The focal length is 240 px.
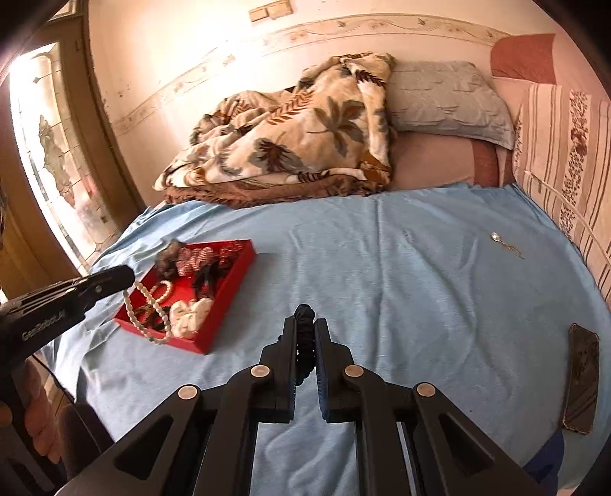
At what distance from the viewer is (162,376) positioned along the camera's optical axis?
0.888 feet

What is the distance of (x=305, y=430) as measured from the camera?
0.194m

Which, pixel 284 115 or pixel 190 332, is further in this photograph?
pixel 284 115

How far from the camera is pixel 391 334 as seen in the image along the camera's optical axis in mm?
266

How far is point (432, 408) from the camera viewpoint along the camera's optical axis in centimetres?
5.5

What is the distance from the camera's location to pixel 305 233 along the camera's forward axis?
48.0 cm

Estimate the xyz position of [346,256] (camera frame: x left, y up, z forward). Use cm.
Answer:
(-7.8, 1.2, 39.7)

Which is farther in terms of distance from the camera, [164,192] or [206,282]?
[164,192]

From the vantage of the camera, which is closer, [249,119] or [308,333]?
[308,333]

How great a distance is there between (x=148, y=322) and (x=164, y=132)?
3.453ft

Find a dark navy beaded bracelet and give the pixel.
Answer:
[304, 332]

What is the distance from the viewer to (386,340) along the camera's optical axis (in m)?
0.260

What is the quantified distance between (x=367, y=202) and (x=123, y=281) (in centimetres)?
51.2

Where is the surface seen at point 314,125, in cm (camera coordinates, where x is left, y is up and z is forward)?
(-3.1, 33.0, 49.1)

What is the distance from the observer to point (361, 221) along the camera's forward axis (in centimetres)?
46.7

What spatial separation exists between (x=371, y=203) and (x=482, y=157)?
375 mm

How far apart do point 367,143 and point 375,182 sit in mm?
103

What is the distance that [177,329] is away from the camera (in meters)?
0.287
